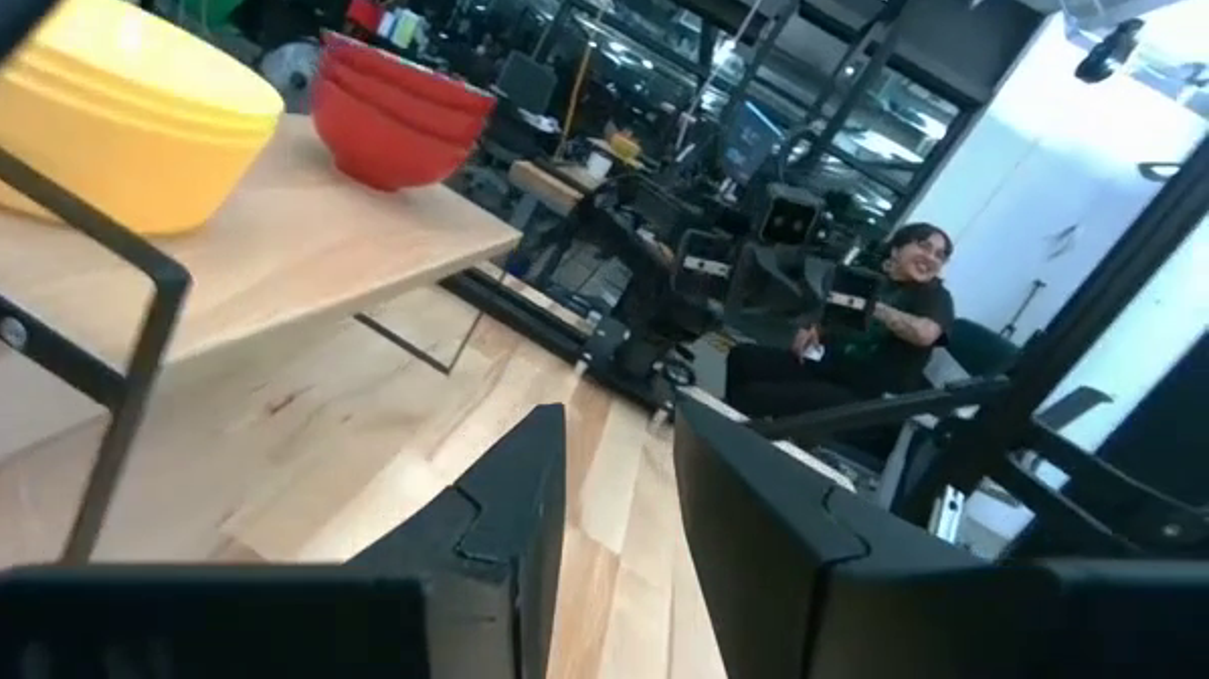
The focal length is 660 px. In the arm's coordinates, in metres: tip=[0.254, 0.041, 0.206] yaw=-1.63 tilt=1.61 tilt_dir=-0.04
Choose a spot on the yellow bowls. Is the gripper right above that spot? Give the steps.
Yellow bowls: at (128, 114)
Where the gripper would land: below the image
Error right in the image ≈ -0.152 m
Error up in the image ≈ 0.106 m
Image right, in the arm's axes = (cos(yaw), sin(yaw)) = (cos(-1.63), sin(-1.63)) = (-0.059, -0.998)
Image up, in the arm's axes = (-sin(yaw), cos(yaw)) = (0.998, -0.059)
Move = error right × image right + error up × image up = -0.152 × (-0.059, -0.998) + 0.106 × (0.998, -0.059) = (0.115, 0.145) m
New position = tip + move = (0.254, 0.041) + (0.115, 0.145) = (0.369, 0.186) m
Distance to move = √(0.115² + 0.145²) = 0.185 m
Lined up (within 0.02 m)? 0.185 ≥ 0.02, so no
